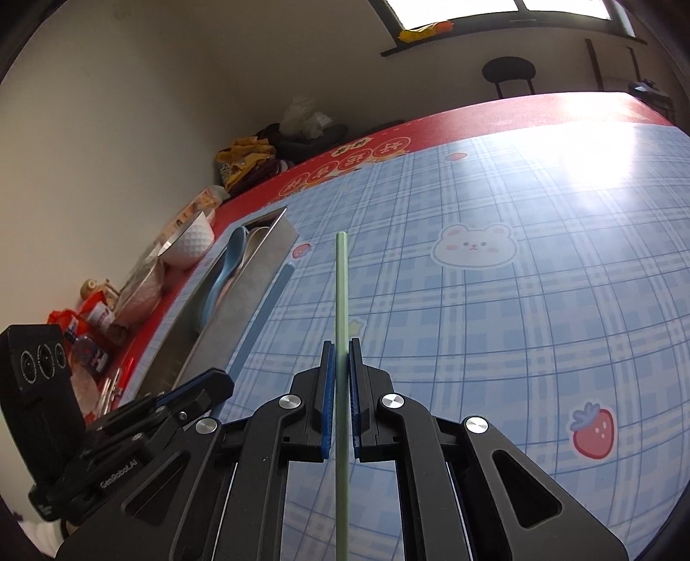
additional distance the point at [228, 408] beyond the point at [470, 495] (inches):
5.6
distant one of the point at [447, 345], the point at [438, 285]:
point at [438, 285]
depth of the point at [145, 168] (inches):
28.4
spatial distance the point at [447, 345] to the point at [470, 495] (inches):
3.9
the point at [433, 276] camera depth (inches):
7.0
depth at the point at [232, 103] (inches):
42.2
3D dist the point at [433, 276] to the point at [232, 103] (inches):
57.0
